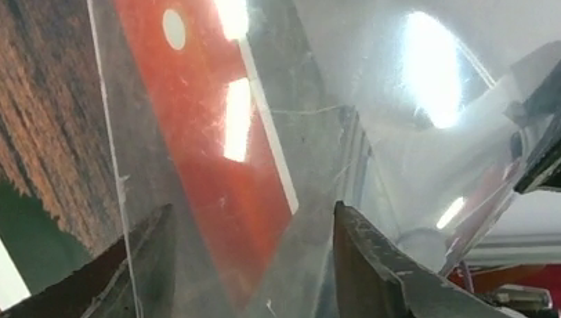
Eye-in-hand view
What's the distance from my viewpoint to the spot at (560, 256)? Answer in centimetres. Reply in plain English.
In camera coordinates, the spot at (560, 256) has a depth of 85.1cm.
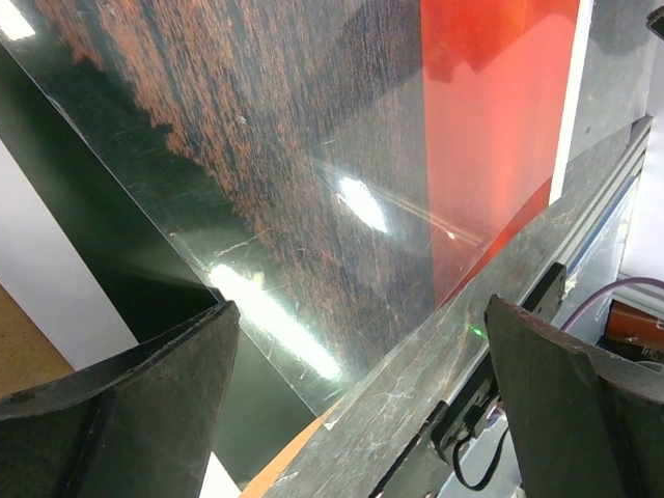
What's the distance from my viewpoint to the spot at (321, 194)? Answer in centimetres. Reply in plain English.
In camera coordinates, the spot at (321, 194) has a depth of 16.1cm.
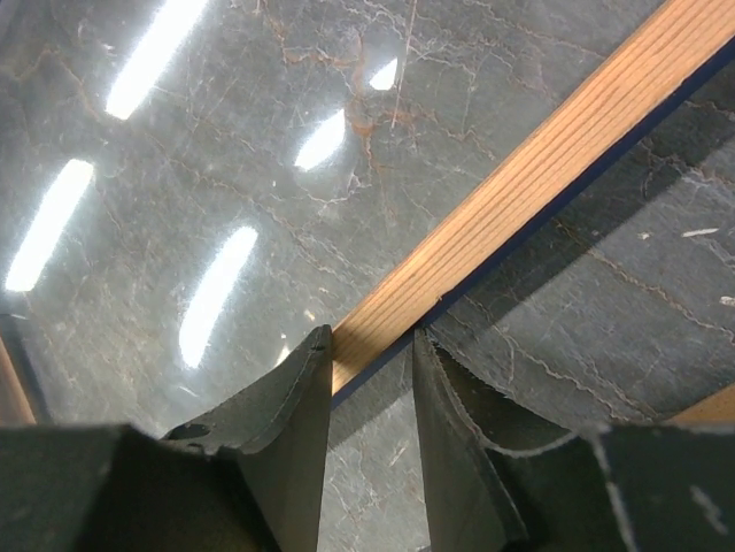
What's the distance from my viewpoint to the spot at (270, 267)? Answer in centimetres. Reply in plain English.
In camera coordinates, the spot at (270, 267) has a depth of 20.8cm.
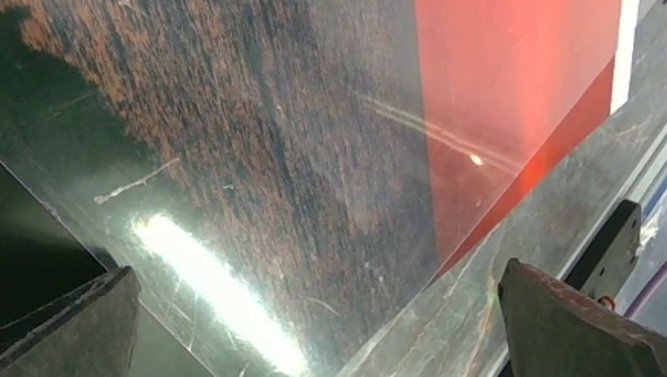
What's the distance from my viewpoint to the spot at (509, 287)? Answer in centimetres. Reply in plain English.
In camera coordinates, the spot at (509, 287) has a depth of 14.3cm.
